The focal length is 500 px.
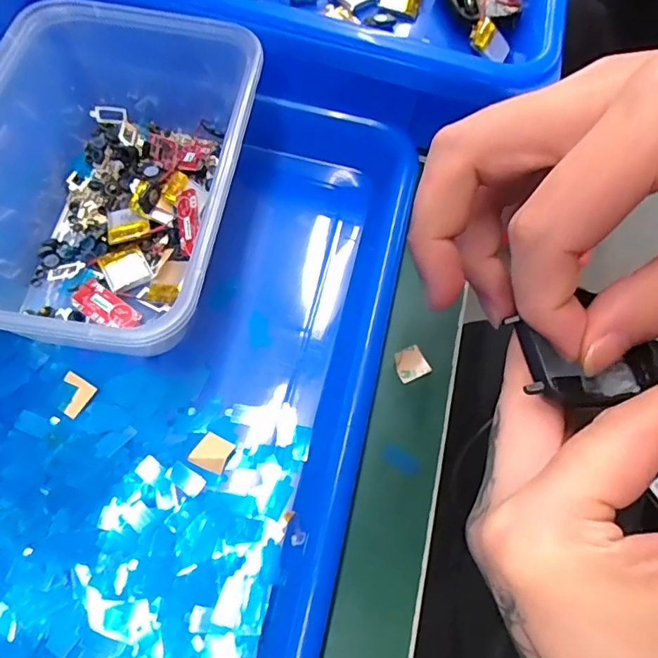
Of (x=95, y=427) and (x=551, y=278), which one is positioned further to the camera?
(x=95, y=427)

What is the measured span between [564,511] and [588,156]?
0.087m

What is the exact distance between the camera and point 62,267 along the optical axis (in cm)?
23.4

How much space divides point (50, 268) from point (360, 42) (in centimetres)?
17.6

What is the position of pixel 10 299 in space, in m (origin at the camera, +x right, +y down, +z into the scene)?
(-0.144, -0.013, 0.228)

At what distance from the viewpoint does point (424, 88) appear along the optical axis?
0.239 meters

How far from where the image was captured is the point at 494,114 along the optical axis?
0.143m

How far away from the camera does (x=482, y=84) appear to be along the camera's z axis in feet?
0.751

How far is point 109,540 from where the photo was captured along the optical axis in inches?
7.44

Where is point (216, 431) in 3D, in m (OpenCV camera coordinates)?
(-0.048, 0.044, 0.215)

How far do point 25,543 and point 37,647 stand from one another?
3.5 centimetres

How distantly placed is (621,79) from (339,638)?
0.671 feet

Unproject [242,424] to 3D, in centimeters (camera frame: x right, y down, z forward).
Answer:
(-3.7, 4.1, 21.7)

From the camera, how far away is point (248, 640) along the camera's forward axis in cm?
18.1

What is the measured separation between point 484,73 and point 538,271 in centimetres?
13.4

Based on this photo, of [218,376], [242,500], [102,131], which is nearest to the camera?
[242,500]

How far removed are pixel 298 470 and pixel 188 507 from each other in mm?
46

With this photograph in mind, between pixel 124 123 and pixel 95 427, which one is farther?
pixel 124 123

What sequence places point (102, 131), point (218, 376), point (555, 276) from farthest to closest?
point (102, 131) → point (218, 376) → point (555, 276)

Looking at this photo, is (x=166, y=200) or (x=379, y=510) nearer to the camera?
(x=379, y=510)

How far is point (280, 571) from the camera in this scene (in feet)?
0.628

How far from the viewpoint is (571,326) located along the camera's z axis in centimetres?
14.3

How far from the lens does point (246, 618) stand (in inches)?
7.22
